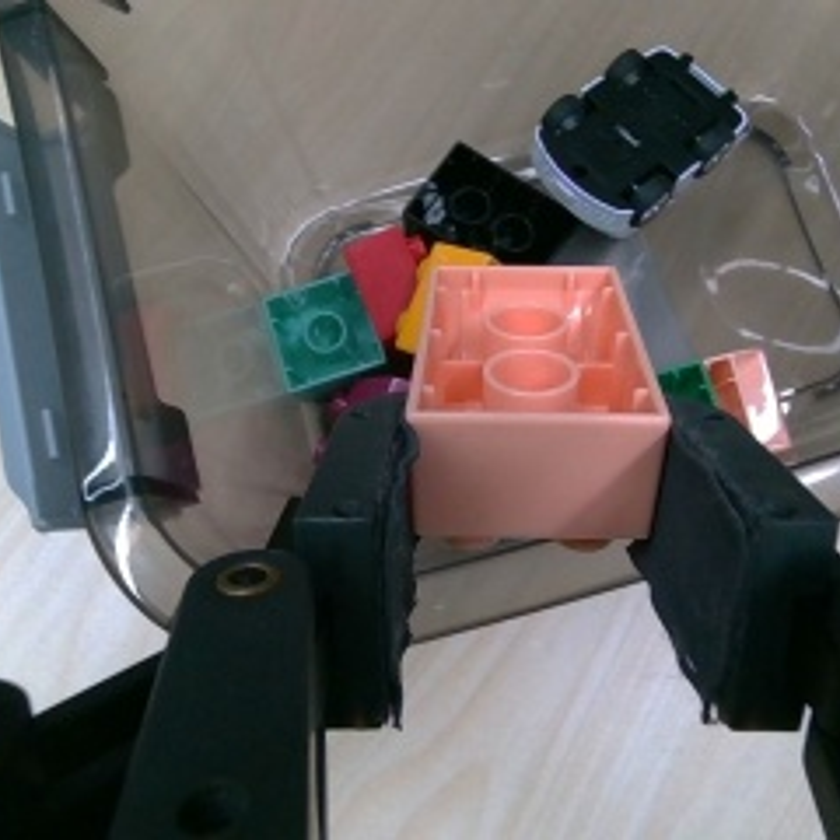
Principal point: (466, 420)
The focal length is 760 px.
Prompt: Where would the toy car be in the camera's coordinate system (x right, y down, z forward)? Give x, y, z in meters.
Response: (0.053, -0.094, 0.227)

